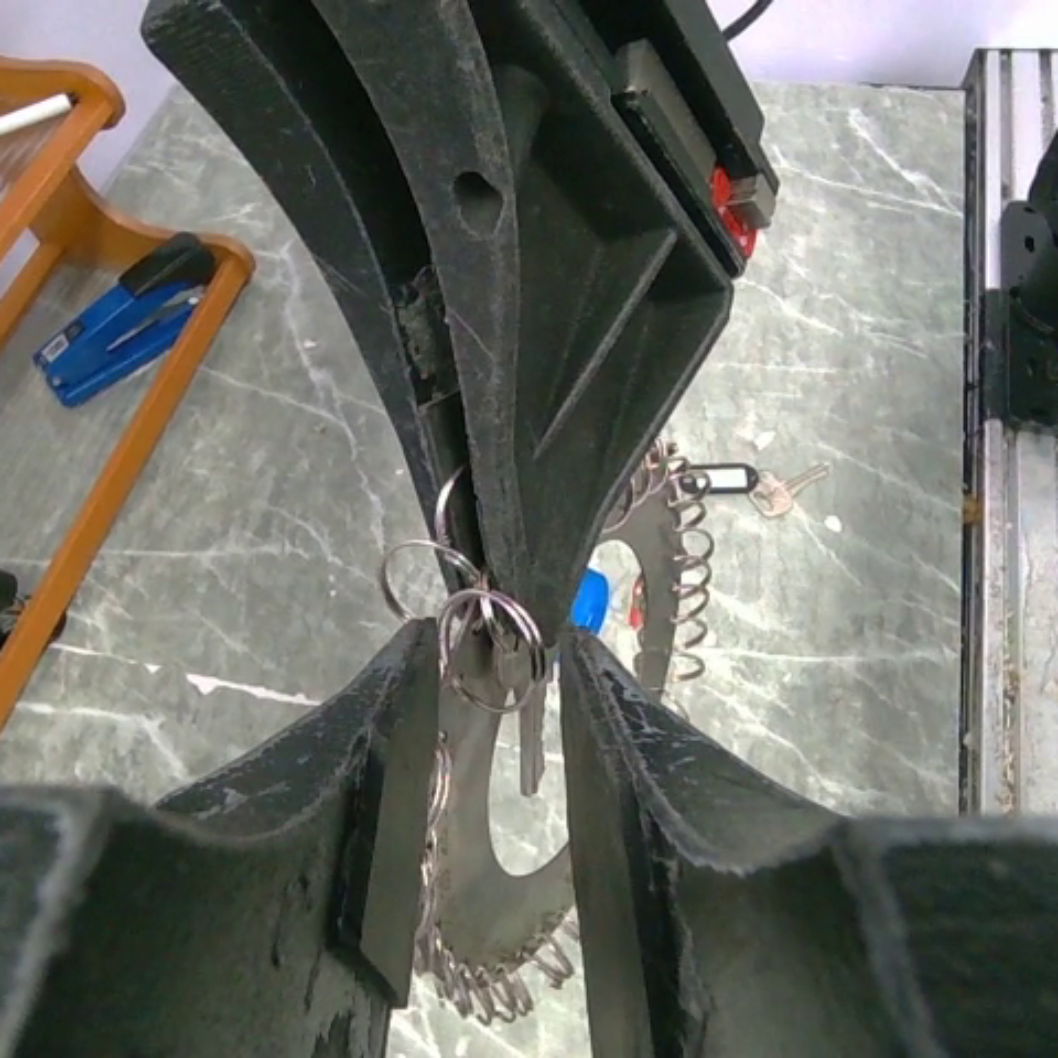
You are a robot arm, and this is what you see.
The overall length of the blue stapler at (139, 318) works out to 15.0 cm.
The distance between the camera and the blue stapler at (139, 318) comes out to 62.4 cm.
